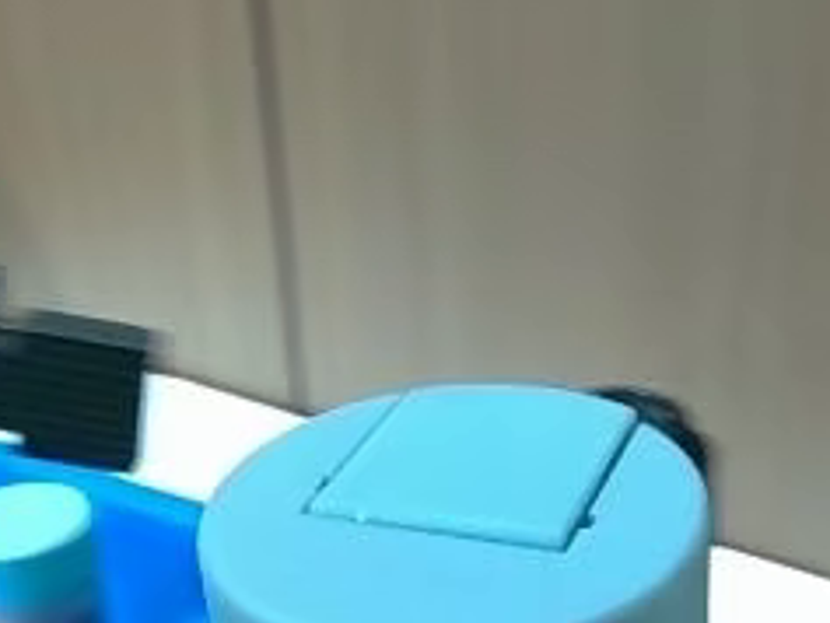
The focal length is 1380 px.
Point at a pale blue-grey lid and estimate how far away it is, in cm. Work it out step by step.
Pixel: (460, 565)
Endpoints: (211, 610), (705, 610)
Apparent size = 705 - 211 = 494 px
Physical size ≈ 4.1 cm
Depth = focal length · physical size / apparent size = 1380 · 4.1 / 494 = 11.5 cm
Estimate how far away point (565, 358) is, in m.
0.597
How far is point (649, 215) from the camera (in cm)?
54.2
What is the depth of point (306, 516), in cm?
12.1
